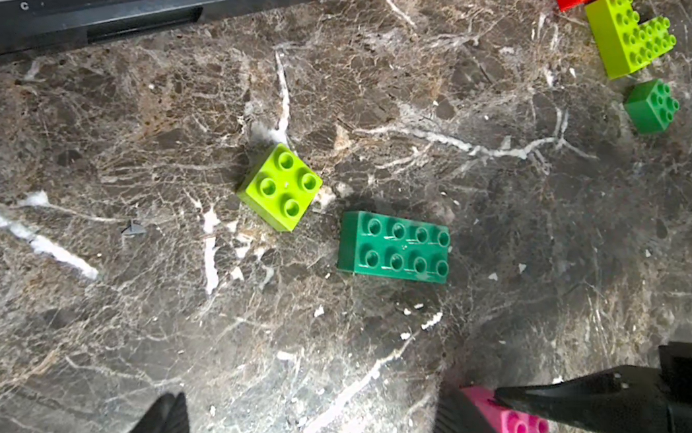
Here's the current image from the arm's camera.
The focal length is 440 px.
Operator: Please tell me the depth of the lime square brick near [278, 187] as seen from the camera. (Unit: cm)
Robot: Its depth is about 22.5 cm.
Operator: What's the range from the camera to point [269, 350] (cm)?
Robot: Close to 24.1 cm.
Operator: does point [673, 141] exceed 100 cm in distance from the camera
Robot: No
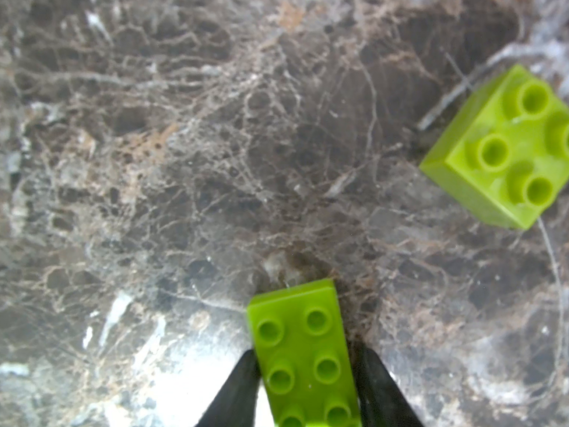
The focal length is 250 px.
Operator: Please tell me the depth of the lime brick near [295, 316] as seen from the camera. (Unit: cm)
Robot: Its depth is about 8.2 cm.
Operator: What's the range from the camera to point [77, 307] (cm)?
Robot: Close to 10.4 cm.
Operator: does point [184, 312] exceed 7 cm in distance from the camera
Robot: Yes
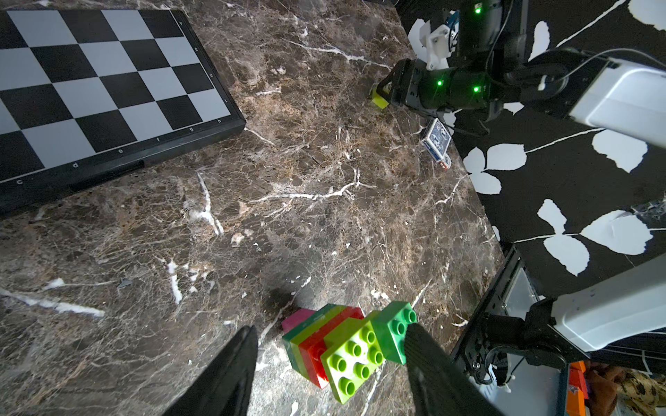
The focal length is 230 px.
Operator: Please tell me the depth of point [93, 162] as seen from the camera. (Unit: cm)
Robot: Its depth is about 19.7 cm.
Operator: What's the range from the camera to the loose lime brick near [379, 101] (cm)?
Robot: Close to 47.9 cm.
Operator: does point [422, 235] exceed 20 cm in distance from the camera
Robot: Yes
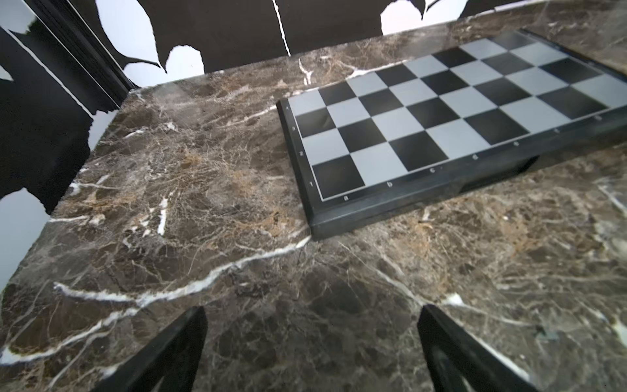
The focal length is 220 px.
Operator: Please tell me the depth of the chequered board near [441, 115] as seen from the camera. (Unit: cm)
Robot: Its depth is about 18.1 cm.
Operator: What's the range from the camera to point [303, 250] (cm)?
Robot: Close to 16.5 cm.
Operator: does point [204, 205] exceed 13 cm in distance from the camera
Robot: Yes
